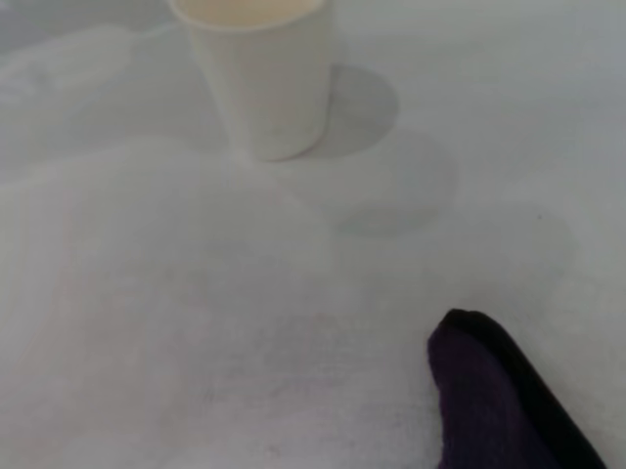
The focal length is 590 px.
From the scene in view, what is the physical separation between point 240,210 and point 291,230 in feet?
0.091

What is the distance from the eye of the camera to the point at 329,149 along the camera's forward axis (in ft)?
0.966

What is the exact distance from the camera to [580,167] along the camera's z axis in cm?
28.0

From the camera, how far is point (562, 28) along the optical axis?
0.339m

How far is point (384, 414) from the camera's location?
0.217 metres

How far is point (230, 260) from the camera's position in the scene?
0.857 ft

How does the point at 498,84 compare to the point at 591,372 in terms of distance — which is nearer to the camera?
the point at 591,372

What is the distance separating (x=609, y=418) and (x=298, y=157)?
174 millimetres

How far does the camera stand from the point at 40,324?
0.248 metres

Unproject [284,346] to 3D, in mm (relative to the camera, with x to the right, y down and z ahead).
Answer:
(-14, 44, 236)

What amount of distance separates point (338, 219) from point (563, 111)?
0.427 feet

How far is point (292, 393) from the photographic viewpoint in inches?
8.83

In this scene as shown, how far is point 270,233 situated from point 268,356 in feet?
0.196

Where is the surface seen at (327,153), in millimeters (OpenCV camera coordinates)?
(4, -41, 293)

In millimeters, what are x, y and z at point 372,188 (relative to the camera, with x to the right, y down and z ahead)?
(25, -23, 279)

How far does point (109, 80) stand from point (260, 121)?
0.396ft

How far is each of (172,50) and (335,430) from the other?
0.244 metres

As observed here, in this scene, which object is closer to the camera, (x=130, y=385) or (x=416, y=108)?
(x=130, y=385)

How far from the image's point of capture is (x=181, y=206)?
0.921 feet

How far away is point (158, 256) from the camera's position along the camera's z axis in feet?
0.869

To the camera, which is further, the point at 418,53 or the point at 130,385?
the point at 418,53
